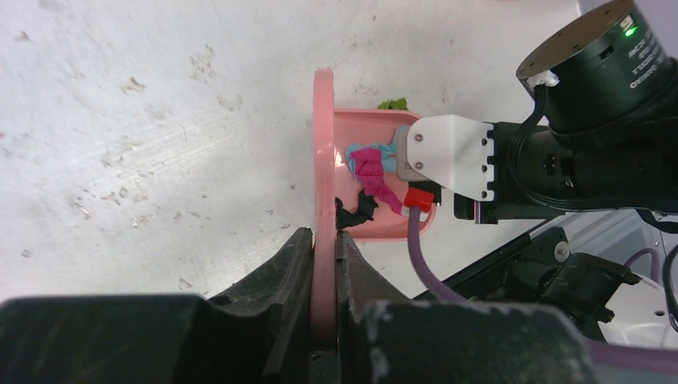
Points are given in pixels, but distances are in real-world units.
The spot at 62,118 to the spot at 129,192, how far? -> 8.9 cm.
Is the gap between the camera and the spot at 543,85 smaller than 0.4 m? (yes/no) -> Yes.
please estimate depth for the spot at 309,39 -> 38.5 cm.
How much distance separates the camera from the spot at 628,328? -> 32.0 cm.
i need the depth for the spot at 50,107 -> 32.0 cm.
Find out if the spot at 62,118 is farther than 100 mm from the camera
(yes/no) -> Yes.
